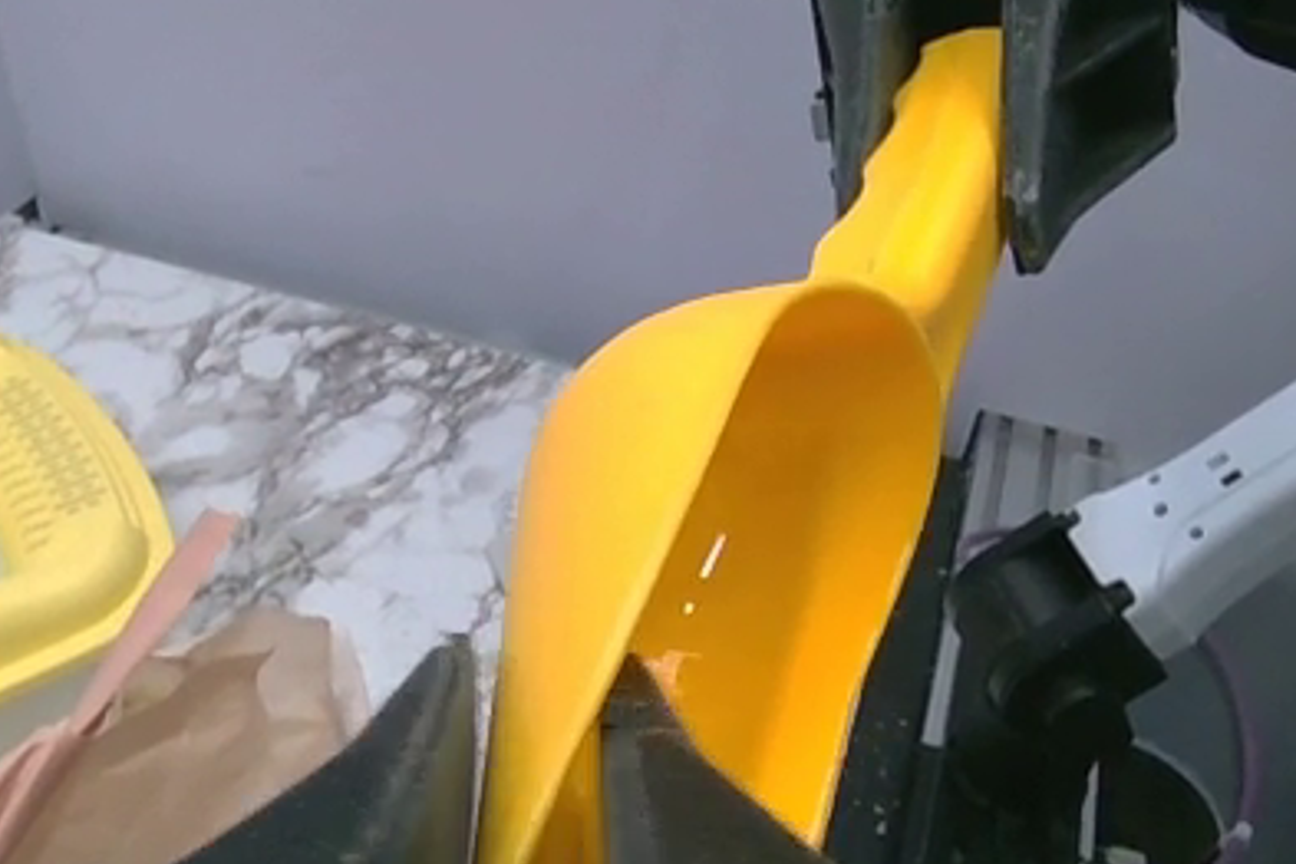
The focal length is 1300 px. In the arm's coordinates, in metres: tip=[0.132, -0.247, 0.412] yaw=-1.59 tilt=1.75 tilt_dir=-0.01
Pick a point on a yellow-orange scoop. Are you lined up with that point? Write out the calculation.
Yellow-orange scoop: at (786, 420)
Where the gripper would land if lowered vertically: (537, 683)
Offset right in the image ~ 0.034 m
Offset up in the image ~ 0.051 m
Image right, in the arm's axes = (cos(yaw), sin(yaw)) = (cos(-1.59), sin(-1.59)) = (-0.019, -1.000)
Image up, in the arm's axes = (-sin(yaw), cos(yaw)) = (1.000, -0.019)
Move = offset right * image right + offset up * image up = 0.034 * (-0.019, -1.000) + 0.051 * (1.000, -0.019) = (0.050, -0.035) m
New position = tip + move = (0.132, -0.247) + (0.050, -0.035) = (0.182, -0.282) m
Distance to move = sqrt(0.050**2 + (-0.035)**2) = 0.061 m
Lined up (within 0.02 m)? 0.061 >= 0.02, so no
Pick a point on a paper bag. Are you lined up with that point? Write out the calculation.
Paper bag: at (176, 750)
Where the gripper would land if lowered vertically: (537, 683)
Offset right in the image ~ -0.085 m
Offset up in the image ~ 0.104 m (as if seen from straight overhead; perspective puts the point's pixel below the landing spot)
Image right, in the arm's axes = (cos(yaw), sin(yaw)) = (cos(-1.59), sin(-1.59)) = (-0.019, -1.000)
Image up, in the arm's axes = (-sin(yaw), cos(yaw)) = (1.000, -0.019)
Move = offset right * image right + offset up * image up = -0.085 * (-0.019, -1.000) + 0.104 * (1.000, -0.019) = (0.106, 0.083) m
New position = tip + move = (0.132, -0.247) + (0.106, 0.083) = (0.238, -0.164) m
Distance to move = sqrt(0.106**2 + 0.083**2) = 0.135 m
Lined up (within 0.02 m)? 0.135 >= 0.02, so no
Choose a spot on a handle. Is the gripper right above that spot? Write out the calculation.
Handle: at (918, 239)
Where the gripper would land if lowered vertically: (537, 683)
Offset right in the image ~ 0.055 m
Offset up in the image ~ 0.075 m
Image right, in the arm's axes = (cos(yaw), sin(yaw)) = (cos(-1.59), sin(-1.59)) = (-0.019, -1.000)
Image up, in the arm's axes = (-sin(yaw), cos(yaw)) = (1.000, -0.019)
Move = offset right * image right + offset up * image up = 0.055 * (-0.019, -1.000) + 0.075 * (1.000, -0.019) = (0.074, -0.056) m
New position = tip + move = (0.132, -0.247) + (0.074, -0.056) = (0.206, -0.303) m
Distance to move = sqrt(0.074**2 + (-0.056)**2) = 0.093 m
Lined up (within 0.02 m)? 0.093 >= 0.02, so no
